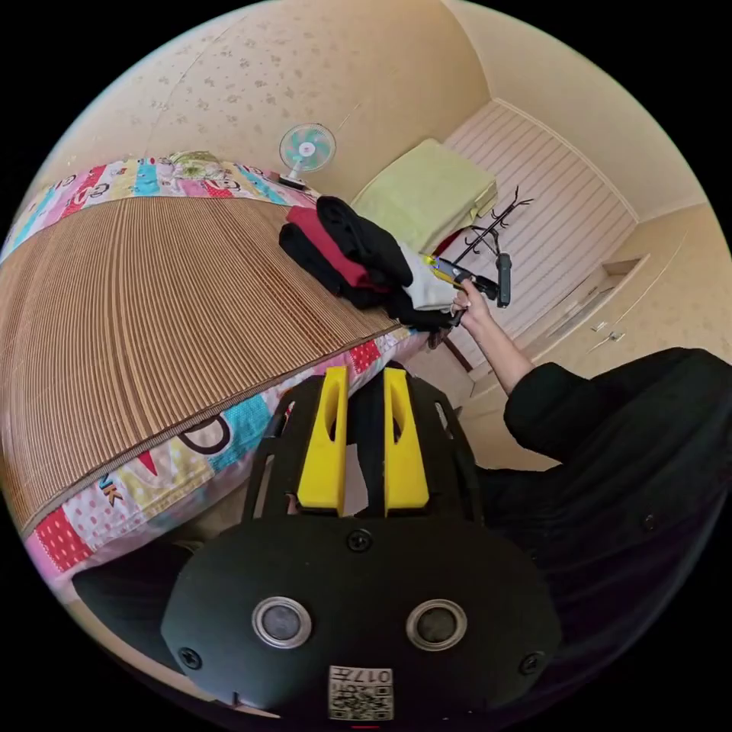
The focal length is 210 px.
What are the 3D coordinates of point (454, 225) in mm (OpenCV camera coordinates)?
(771, -1303, 1556)

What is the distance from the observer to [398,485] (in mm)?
65

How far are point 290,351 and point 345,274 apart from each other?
265 mm

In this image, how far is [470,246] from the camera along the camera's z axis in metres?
1.579

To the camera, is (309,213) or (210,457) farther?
(309,213)

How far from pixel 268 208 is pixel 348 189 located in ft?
4.399

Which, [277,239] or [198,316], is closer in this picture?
[198,316]

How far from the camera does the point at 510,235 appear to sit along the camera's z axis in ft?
4.995

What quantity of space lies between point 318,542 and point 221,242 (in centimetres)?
61.7

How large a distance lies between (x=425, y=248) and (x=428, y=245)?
47 millimetres

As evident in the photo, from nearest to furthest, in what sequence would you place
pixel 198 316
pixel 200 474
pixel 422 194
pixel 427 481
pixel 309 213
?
pixel 427 481
pixel 200 474
pixel 198 316
pixel 309 213
pixel 422 194

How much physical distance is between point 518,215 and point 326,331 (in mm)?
2287

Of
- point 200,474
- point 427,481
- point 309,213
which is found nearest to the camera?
point 427,481

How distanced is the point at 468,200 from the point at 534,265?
2.837 ft

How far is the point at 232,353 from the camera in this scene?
0.910 ft

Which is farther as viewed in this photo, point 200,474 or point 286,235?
point 286,235

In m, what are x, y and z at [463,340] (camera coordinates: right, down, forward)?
(1.118, -0.373, 2.344)

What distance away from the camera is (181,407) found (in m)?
0.189

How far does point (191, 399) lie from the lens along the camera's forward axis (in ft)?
0.667

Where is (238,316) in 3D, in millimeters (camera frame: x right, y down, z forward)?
(-223, -97, 324)

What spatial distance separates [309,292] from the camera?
1.600 feet

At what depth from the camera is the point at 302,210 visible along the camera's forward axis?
496 millimetres

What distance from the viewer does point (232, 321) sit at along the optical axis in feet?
1.017
